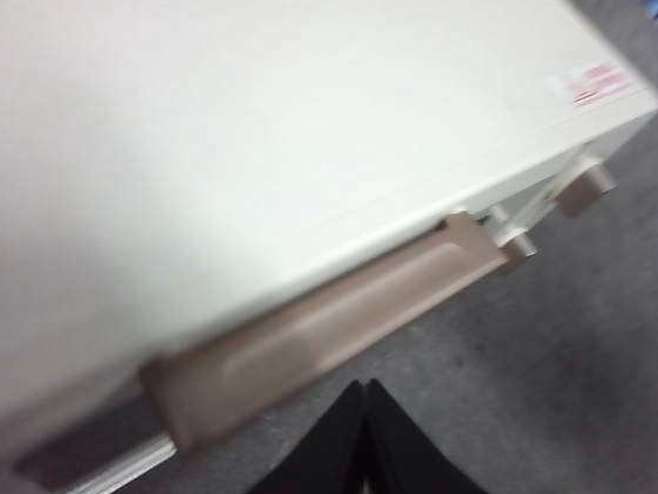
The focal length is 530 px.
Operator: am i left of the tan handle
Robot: No
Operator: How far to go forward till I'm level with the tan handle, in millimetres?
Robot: 48
